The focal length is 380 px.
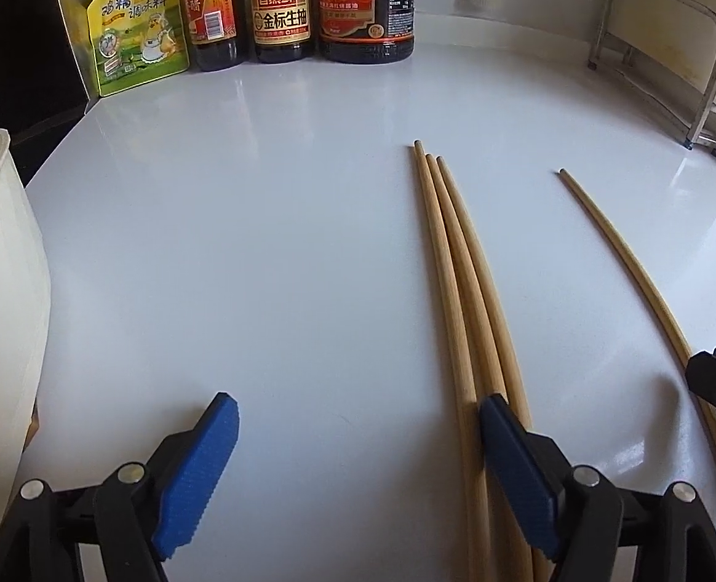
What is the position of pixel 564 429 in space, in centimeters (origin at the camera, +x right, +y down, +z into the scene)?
(7.5, 5.0, 11.5)

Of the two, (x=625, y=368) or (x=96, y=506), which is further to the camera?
(x=625, y=368)

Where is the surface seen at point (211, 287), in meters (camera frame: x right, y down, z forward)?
(-0.064, -0.002, 0.156)

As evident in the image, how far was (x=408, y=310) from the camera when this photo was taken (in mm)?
148

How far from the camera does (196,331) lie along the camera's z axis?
0.142 m

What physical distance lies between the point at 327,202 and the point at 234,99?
17.7 cm

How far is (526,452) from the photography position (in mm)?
81

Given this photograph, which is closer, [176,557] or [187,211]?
[176,557]

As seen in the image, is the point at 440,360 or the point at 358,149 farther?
the point at 358,149

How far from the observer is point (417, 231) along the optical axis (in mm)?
175

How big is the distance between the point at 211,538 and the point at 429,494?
0.235 ft

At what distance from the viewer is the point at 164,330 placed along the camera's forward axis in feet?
0.468

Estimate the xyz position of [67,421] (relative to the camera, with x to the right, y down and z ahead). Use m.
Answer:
(-0.120, 0.053, 0.114)

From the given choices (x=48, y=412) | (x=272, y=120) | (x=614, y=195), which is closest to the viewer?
(x=48, y=412)

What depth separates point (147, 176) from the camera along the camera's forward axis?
0.215m

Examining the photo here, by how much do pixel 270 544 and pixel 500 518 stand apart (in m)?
0.073

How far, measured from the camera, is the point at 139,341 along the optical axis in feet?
0.456

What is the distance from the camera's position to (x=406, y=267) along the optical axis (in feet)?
0.531

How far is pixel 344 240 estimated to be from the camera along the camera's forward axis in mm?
172

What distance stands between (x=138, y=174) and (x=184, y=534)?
9.10 inches

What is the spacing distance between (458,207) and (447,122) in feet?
0.336

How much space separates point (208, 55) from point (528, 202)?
354 millimetres

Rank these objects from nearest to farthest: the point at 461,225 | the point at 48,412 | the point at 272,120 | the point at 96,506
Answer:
1. the point at 96,506
2. the point at 48,412
3. the point at 461,225
4. the point at 272,120
